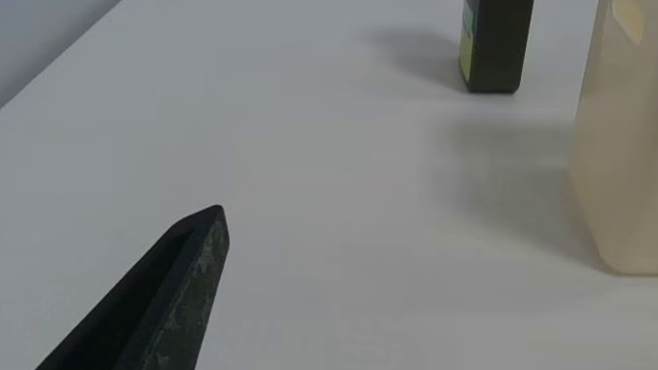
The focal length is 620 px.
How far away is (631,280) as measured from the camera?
25.9 centimetres

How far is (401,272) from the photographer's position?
270 mm

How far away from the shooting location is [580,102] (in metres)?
0.307

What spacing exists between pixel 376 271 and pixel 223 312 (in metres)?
0.067

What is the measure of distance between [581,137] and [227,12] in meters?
0.332

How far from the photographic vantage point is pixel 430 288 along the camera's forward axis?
0.857 feet

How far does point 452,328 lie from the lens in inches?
9.53

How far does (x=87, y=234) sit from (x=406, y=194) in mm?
154

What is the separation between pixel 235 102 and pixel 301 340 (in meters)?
0.203

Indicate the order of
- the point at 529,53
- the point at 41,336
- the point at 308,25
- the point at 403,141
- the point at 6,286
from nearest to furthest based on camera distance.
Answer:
the point at 41,336 < the point at 6,286 < the point at 403,141 < the point at 529,53 < the point at 308,25

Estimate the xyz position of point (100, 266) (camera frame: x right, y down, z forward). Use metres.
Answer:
(-0.099, 0.036, 0.284)

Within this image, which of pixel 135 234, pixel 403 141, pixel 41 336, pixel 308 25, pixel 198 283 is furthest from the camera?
pixel 308 25

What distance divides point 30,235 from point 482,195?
0.218 meters

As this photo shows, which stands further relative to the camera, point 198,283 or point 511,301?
point 511,301

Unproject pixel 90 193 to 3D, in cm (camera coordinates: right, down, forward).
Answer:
(-11.9, 0.5, 32.9)

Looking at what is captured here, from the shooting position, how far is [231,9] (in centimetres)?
54.0

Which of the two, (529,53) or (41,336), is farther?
(529,53)

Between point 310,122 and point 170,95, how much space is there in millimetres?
98

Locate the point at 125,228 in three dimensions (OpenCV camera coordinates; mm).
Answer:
(-95, 21, 306)

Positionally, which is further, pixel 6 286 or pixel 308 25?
pixel 308 25

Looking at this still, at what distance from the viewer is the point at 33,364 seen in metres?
0.240

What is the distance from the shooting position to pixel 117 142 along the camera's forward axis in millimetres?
370

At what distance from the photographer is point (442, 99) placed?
0.403m
